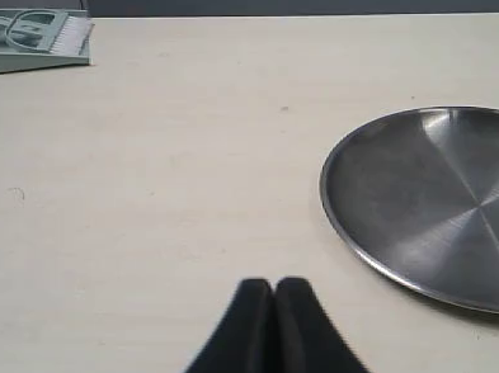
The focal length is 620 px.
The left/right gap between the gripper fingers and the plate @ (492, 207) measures 5.5 in to the right.
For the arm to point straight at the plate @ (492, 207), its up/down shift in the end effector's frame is 3.7 in down.
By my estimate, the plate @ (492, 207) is 15.4 in from the camera.
